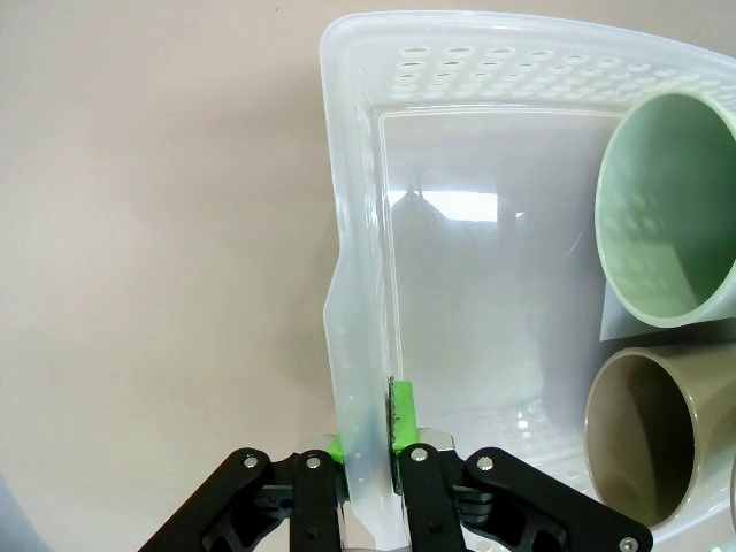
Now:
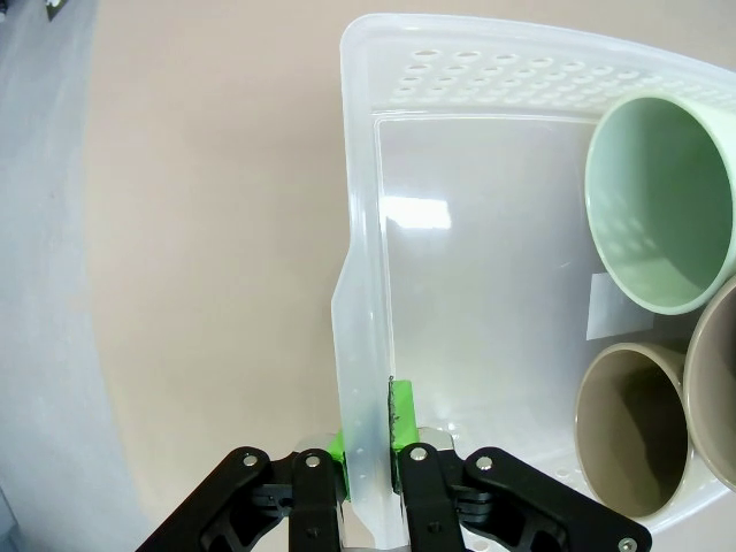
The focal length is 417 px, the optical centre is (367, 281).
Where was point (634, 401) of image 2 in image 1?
moved
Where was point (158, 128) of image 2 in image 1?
out of view
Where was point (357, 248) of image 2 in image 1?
moved
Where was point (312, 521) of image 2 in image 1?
on the gripper
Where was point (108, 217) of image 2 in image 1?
out of view
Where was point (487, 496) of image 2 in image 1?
on the gripper
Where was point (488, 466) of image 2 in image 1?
on the gripper
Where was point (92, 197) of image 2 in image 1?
out of view
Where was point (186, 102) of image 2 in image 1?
out of view
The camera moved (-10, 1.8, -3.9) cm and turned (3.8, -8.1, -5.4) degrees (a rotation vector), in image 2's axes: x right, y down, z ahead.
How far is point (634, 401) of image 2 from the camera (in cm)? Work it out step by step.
Same point in image 1: it moved, so can't triangulate
Depth ≈ 19.3 cm
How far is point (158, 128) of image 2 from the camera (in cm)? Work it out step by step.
Same point in image 1: out of view, so can't triangulate
Depth ≈ 25.8 cm
